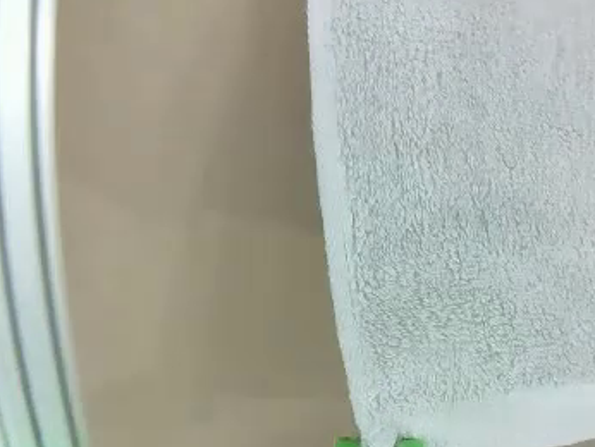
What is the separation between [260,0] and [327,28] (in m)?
0.034

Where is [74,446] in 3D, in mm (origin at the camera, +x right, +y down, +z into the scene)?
(-160, 149, 397)

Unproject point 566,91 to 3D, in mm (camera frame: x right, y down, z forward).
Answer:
(84, -44, 183)

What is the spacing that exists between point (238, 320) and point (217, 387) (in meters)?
0.029

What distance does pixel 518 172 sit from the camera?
0.608 ft

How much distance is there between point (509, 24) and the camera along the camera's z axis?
0.182 metres

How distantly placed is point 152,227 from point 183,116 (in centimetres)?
4.2

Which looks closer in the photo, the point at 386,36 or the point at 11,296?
the point at 386,36

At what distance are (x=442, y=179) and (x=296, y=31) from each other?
0.237 feet

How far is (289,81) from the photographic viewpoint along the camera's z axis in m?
0.211

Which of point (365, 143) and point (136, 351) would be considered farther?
point (136, 351)

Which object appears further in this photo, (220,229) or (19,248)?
(19,248)

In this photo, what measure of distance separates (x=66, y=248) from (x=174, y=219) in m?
0.045

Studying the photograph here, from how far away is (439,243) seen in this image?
7.31 inches

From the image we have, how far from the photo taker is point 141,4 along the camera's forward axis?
20.9 cm

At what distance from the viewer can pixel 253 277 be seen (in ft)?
0.737

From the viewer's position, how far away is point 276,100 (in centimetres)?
21.2

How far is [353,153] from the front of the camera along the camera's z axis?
186mm

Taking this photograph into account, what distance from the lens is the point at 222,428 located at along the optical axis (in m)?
0.237

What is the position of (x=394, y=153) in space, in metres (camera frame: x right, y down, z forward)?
(0.029, -0.021, 0.185)

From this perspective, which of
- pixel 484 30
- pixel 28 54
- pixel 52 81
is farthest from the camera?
pixel 28 54

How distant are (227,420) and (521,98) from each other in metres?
0.161

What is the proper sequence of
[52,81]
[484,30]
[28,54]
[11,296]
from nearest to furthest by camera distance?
[484,30]
[52,81]
[28,54]
[11,296]
